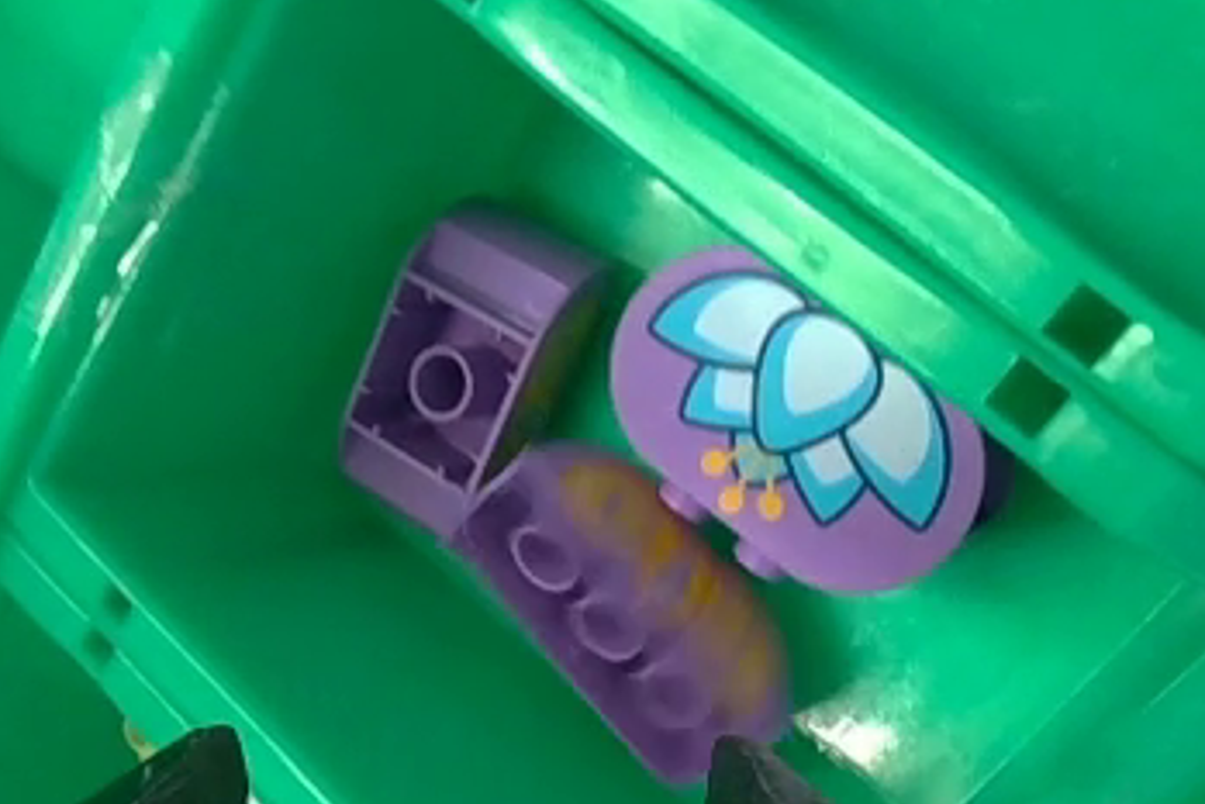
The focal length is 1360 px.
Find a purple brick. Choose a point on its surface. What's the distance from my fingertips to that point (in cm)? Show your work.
Where the fingertips would meet: at (469, 765), depth ≈ 14.9 cm
Purple brick: at (495, 308), depth ≈ 24.1 cm
Forward = object depth - fingertip depth = 24.1 - 14.9 = 9.2 cm
Right of the fingertips ≈ 0.1 cm
Down from the fingertips ≈ -7.0 cm
Distance = √(forward² + right² + down²) = √(9.2² + 0.1² + (-7.0)²) = 11.6 cm
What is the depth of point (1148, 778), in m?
0.182
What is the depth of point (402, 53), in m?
0.211
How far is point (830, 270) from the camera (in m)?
0.157
